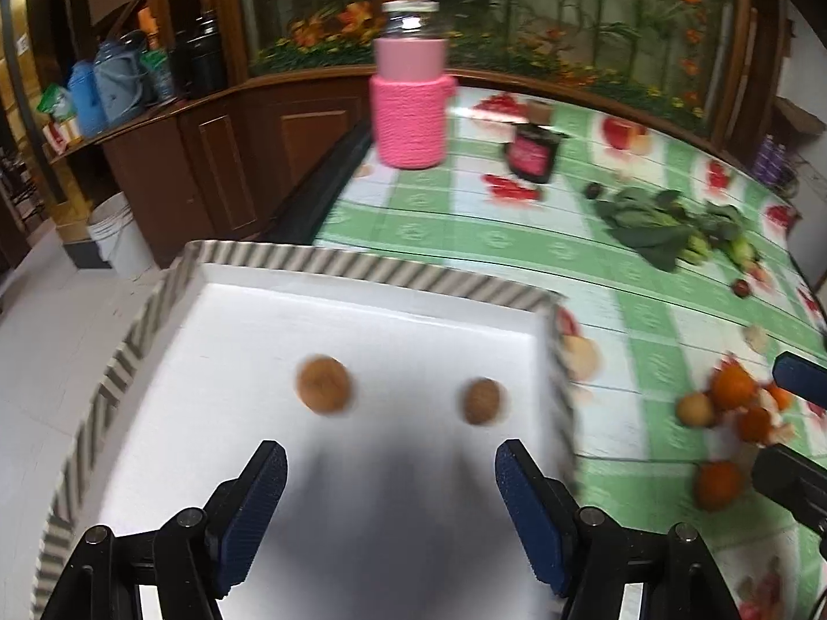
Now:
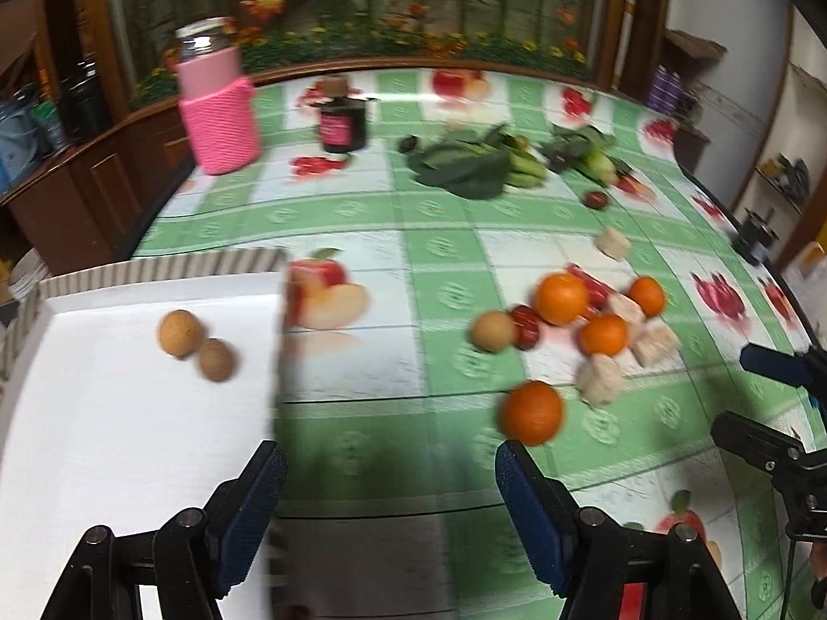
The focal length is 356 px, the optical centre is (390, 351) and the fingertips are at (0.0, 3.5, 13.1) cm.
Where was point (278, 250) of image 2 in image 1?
[546, 294]
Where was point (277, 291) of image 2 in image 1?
[539, 334]
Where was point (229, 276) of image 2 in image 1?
[481, 303]
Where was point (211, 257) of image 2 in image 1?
[473, 280]
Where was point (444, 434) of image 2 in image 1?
[659, 496]
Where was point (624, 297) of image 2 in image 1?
[767, 392]
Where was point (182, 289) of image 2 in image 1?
[414, 301]
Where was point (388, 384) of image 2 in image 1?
[620, 445]
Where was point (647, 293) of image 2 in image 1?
[780, 391]
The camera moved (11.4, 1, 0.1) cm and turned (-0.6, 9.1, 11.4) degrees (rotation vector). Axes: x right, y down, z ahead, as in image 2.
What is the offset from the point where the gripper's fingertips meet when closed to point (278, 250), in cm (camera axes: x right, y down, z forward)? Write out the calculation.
Same point in image 1: (546, 294)
Lens distortion: too large to triangulate
Depth ≈ 19.5 cm
Right of the camera ≈ -6.6 cm
Down from the camera ≈ -5.9 cm
From the fingertips = (right, down, depth) - fingertips = (-6.6, -5.9, 19.5) - (0.0, 3.5, 13.1) = (-6.6, -9.4, 6.4) cm
Between the fingers? no
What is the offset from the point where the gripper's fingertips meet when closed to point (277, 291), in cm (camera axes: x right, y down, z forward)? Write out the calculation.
Same point in image 1: (539, 334)
Lens distortion: small
Without the rotation = (539, 334) rotated by (0.6, -9.1, -11.4) degrees = (470, 309)
Disparity in x = 470 - 277 = 193 px
Pixels from centre = 470 - 390 = 80 px
Depth = (focal length × move right - pixels from centre × move ahead) / disparity = (356 × 11.4 - 80 × 0.1) / 193 = (4058.4 - 8) / 193 = 4050.4 / 193 = 21.0 cm
Right of the camera ≈ -7.0 cm
Down from the camera ≈ -3.7 cm
From the fingertips = (right, down, depth) - fingertips = (-7.0, -3.7, 21.0) - (0.0, 3.5, 13.1) = (-7.0, -7.2, 7.9) cm
Between the fingers? no
